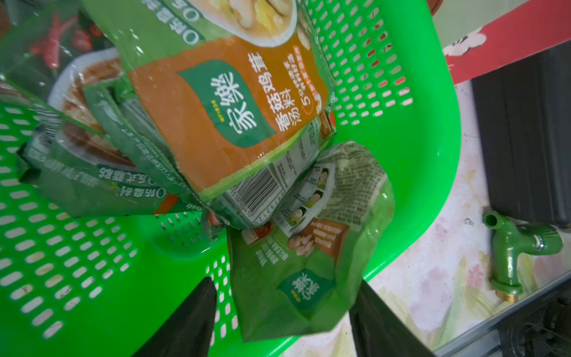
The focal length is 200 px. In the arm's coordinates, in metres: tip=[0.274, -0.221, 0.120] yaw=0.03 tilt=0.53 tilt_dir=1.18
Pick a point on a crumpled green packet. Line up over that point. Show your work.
Crumpled green packet: at (309, 247)
Going straight down, the gripper lands at: (282, 287)
Gap right in the picture ≈ 0.017 m
Gap up in the picture ≈ 0.013 m
Picture right, in the arm's axes = (cos(yaw), sin(yaw)) = (cos(0.03), sin(0.03)) = (1.000, 0.030)
Picture up, in the arm's axes = (-sin(yaw), cos(yaw)) = (-0.030, 1.000)
Move = gap right × picture right + gap up × picture up = 0.017 × (1.000, 0.030) + 0.013 × (-0.030, 1.000) = (0.017, 0.014) m
Goal = tip + move = (0.274, -0.221) + (0.017, 0.014) = (0.291, -0.207) m
Distance to move = √(0.017² + 0.014²) = 0.022 m
Lined up before the move (within 0.02 m)? 0.022 ≥ 0.02, so no
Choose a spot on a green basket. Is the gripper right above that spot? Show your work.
Green basket: at (417, 154)
Going straight down, the gripper lands at: (282, 287)
Gap right in the picture ≈ 0.097 m
Gap up in the picture ≈ 0.062 m
Picture right, in the arm's axes = (cos(yaw), sin(yaw)) = (cos(0.03), sin(0.03)) = (1.000, 0.030)
Picture up, in the arm's axes = (-sin(yaw), cos(yaw)) = (-0.030, 1.000)
Move = gap right × picture right + gap up × picture up = 0.097 × (1.000, 0.030) + 0.062 × (-0.030, 1.000) = (0.095, 0.065) m
Goal = tip + move = (0.274, -0.221) + (0.095, 0.065) = (0.369, -0.156) m
Distance to move = √(0.095² + 0.065²) = 0.115 m
Lined up (within 0.02 m)? 0.115 ≥ 0.02, so no
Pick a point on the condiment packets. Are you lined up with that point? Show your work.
Condiment packets: at (228, 124)
Going straight down, the gripper lands at: (282, 287)
Gap right in the picture ≈ -0.024 m
Gap up in the picture ≈ 0.075 m
Picture right, in the arm's axes = (cos(yaw), sin(yaw)) = (cos(0.03), sin(0.03)) = (1.000, 0.030)
Picture up, in the arm's axes = (-sin(yaw), cos(yaw)) = (-0.030, 1.000)
Move = gap right × picture right + gap up × picture up = -0.024 × (1.000, 0.030) + 0.075 × (-0.030, 1.000) = (-0.026, 0.074) m
Goal = tip + move = (0.274, -0.221) + (-0.026, 0.074) = (0.248, -0.147) m
Distance to move = √((-0.026)² + 0.074²) = 0.078 m
Lined up (within 0.02 m)? 0.078 ≥ 0.02, so no
